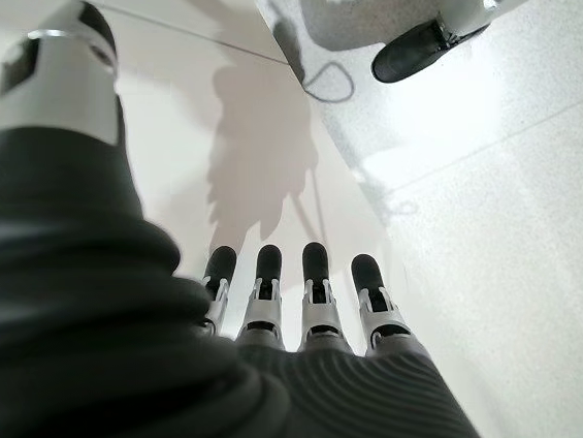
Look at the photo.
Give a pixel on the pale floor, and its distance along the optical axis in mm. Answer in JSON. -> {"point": [508, 220], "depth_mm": 562}
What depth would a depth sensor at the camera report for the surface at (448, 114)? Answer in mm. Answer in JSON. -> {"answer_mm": 517}
